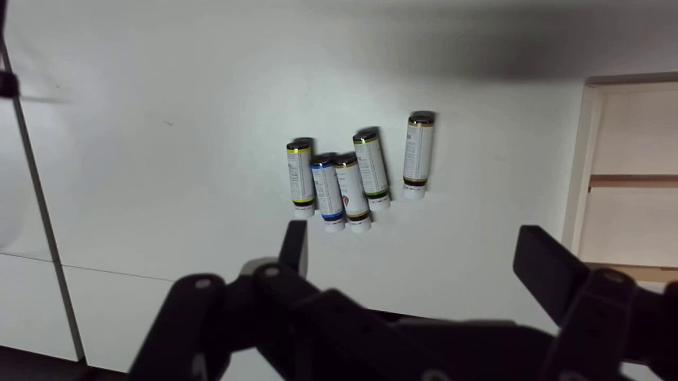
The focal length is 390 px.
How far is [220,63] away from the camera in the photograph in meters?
0.395

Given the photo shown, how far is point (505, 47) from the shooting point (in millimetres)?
338

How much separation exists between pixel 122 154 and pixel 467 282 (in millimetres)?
422

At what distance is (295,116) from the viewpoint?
39.8cm

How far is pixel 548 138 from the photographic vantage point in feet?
1.167

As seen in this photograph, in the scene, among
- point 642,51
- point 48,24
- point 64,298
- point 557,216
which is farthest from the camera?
point 64,298

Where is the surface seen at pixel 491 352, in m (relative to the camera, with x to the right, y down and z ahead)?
(0.034, 0.036, 0.087)

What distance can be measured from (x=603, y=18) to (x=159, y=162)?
0.457 meters

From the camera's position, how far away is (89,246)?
1.697ft

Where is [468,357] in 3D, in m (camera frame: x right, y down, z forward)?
(0.028, 0.036, 0.085)

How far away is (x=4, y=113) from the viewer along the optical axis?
1.542 feet

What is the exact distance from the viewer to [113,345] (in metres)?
0.575

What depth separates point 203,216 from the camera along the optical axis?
464 millimetres

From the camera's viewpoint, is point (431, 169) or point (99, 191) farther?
point (99, 191)

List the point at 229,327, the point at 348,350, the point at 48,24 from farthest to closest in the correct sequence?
the point at 48,24 > the point at 229,327 > the point at 348,350

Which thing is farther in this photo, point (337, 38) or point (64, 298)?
point (64, 298)

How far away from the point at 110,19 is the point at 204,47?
106 mm

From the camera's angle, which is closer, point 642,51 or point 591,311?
point 591,311

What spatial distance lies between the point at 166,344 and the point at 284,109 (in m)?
0.335

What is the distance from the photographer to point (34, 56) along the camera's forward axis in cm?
43.6

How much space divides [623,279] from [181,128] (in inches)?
16.49

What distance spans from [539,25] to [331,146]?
213 millimetres

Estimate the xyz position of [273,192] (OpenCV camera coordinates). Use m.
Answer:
(-0.076, 0.001, 0.434)
